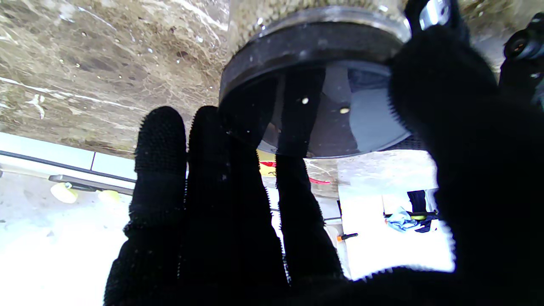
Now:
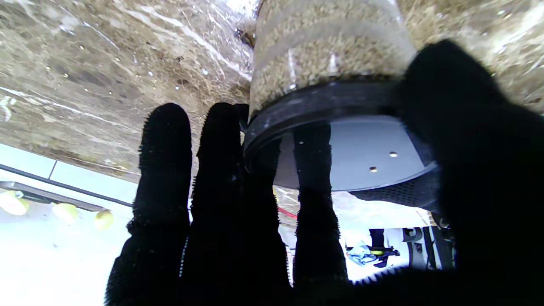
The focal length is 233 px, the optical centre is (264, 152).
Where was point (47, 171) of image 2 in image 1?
[88, 163]
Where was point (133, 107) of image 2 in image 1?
[144, 88]
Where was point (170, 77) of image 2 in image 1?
[169, 51]
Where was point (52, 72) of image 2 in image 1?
[66, 64]
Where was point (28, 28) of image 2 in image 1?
[34, 23]
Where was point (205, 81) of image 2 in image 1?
[202, 50]
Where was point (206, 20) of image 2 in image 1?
out of view
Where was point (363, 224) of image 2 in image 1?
[398, 188]
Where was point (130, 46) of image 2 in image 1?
[125, 24]
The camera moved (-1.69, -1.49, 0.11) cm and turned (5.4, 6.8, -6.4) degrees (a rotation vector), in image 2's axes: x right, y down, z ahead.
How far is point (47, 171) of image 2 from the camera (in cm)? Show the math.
In image 1: (88, 163)
Lens distortion: small
Without the rotation = (88, 163) rotated by (-5.4, -6.8, 6.4) degrees = (38, 164)
Disparity in x = 38 - 47 = -9 px, too small to triangulate
Depth ≈ 45.8 cm
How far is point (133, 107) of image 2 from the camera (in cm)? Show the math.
In image 1: (144, 88)
Lens distortion: small
Without the rotation = (144, 88) rotated by (-5.4, -6.8, 6.4) degrees = (117, 92)
Disparity in x = 117 - 133 = -16 px
Pixels from centre = 117 - 264 = -147 px
Depth = (focal length · move right - pixels from centre · move ahead) / disparity = (233 · (-1.69) - (-147) · 0.11) / (-16) = (-393.77 - (-16.17)) / (-16) = -377.6 / (-16) = 23.6 cm
